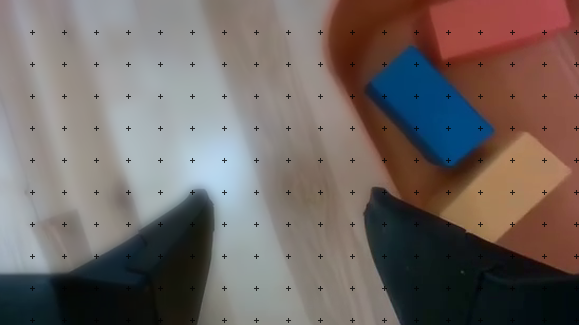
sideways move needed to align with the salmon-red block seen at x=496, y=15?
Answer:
Right 0.110m
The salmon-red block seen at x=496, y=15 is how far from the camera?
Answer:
0.170m
